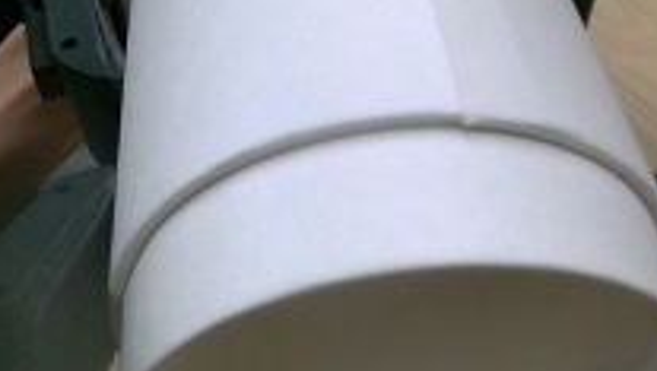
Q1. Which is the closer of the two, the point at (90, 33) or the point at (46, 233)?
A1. the point at (46, 233)

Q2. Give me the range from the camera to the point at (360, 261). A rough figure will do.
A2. approximately 5 cm

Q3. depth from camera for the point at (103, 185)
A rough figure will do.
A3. approximately 8 cm

